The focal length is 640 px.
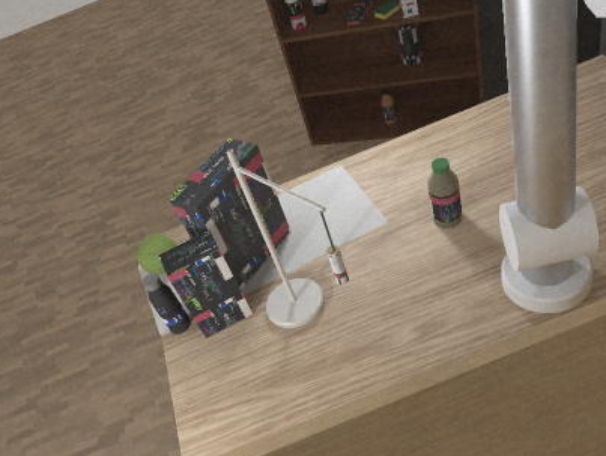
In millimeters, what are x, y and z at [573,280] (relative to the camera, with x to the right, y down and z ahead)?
(421, 83, 997)

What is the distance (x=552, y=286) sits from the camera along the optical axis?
99.9cm

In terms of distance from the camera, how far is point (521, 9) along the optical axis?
0.747m

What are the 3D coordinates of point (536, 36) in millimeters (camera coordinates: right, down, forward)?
(268, -218, 756)

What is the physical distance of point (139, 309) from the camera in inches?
102.93

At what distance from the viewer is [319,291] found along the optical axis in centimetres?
114.8

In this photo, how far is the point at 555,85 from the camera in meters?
0.790

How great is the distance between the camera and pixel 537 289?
1002 mm

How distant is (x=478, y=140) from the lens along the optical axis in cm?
134.6

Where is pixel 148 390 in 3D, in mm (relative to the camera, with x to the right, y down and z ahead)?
(-563, 591, 2303)

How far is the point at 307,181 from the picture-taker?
1.400 m

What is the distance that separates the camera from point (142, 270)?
4.385 ft
